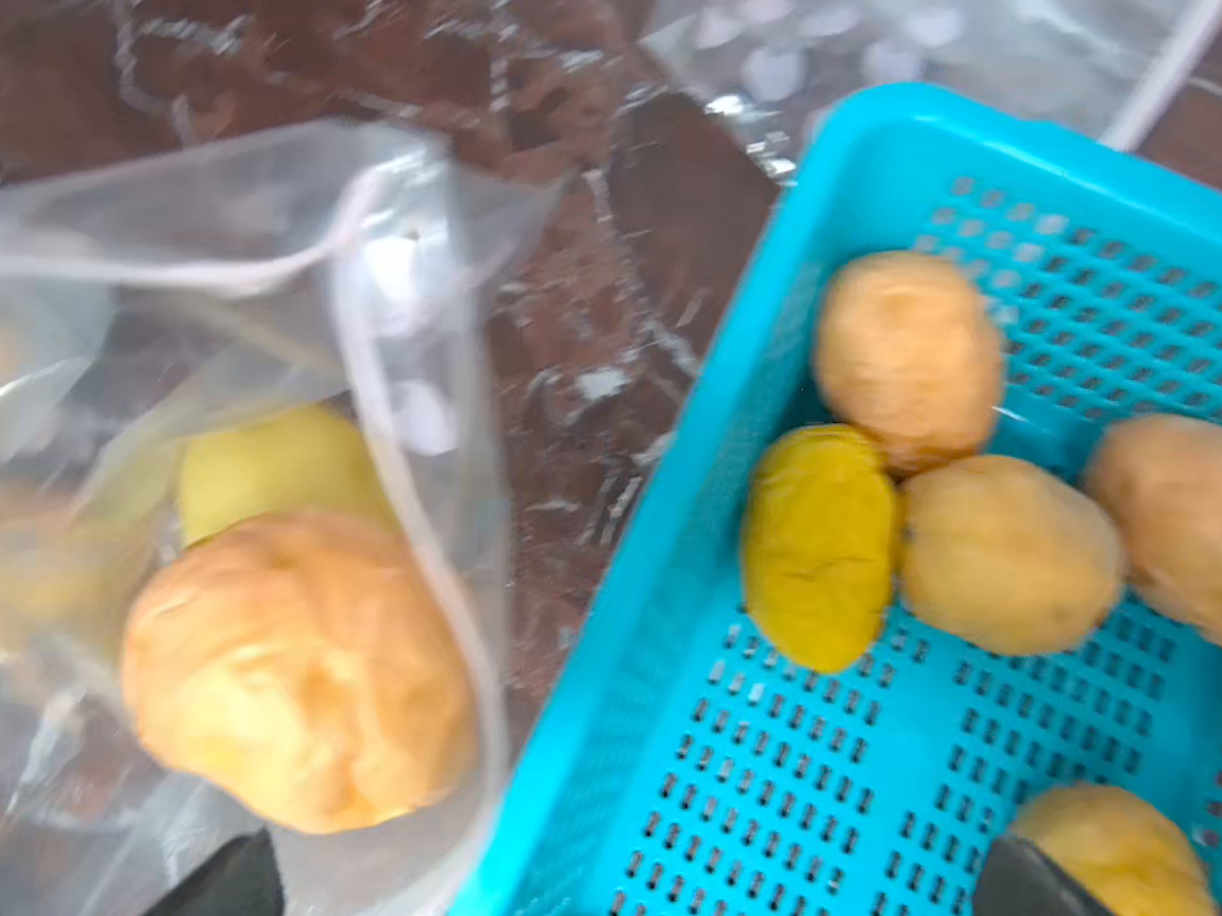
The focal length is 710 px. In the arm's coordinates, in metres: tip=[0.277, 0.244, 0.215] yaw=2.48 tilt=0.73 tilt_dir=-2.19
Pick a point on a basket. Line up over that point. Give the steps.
Basket: pixel (712, 913)
Where the gripper would land: (644, 739)
Offset right in the image: about 0.026 m
Offset up in the image: about -0.061 m
Image right, in the arm's axes = (cos(yaw), sin(yaw)) = (cos(2.48), sin(2.48)) = (-0.789, 0.614)
Image up, in the arm's axes = (-sin(yaw), cos(yaw)) = (-0.614, -0.789)
Move = offset right * image right + offset up * image up = 0.026 * (-0.789, 0.614) + (-0.061) * (-0.614, -0.789) = (0.017, 0.064) m
Goal = tip + move = (0.277, 0.244) + (0.017, 0.064) = (0.294, 0.308) m
Length of the move = sqrt(0.017^2 + 0.064^2) = 0.066 m
Already lined up (within 0.02 m)? 0.066 >= 0.02, so no
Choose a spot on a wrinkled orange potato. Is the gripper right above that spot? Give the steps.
Wrinkled orange potato: pixel (910, 348)
Where the gripper would land: (644, 739)
Offset right in the image: about 0.096 m
Offset up in the image: about 0.128 m
Image right, in the arm's axes = (cos(yaw), sin(yaw)) = (cos(2.48), sin(2.48)) = (-0.789, 0.614)
Image up, in the arm's axes = (-sin(yaw), cos(yaw)) = (-0.614, -0.789)
Move = offset right * image right + offset up * image up = 0.096 * (-0.789, 0.614) + 0.128 * (-0.614, -0.789) = (-0.154, -0.042) m
Goal = tip + move = (0.277, 0.244) + (-0.154, -0.042) = (0.123, 0.202) m
Length of the move = sqrt((-0.154)^2 + (-0.042)^2) = 0.160 m
Lined up (within 0.02 m)? 0.160 >= 0.02, so no
